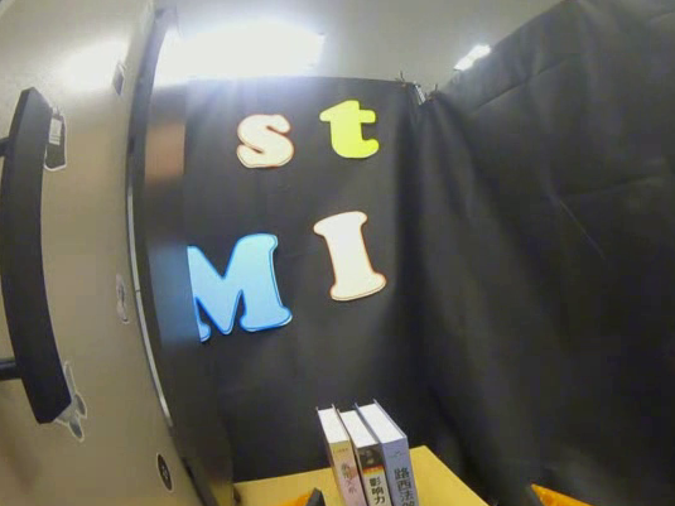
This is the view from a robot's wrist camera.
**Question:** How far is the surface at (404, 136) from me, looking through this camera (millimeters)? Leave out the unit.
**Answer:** 1341

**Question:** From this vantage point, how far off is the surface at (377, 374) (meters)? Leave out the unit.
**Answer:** 1.046

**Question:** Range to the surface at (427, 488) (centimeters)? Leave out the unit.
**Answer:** 60.7

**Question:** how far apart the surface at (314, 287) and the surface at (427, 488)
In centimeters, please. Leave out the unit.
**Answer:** 66.7

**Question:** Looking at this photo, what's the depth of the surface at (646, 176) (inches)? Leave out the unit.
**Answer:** 21.1

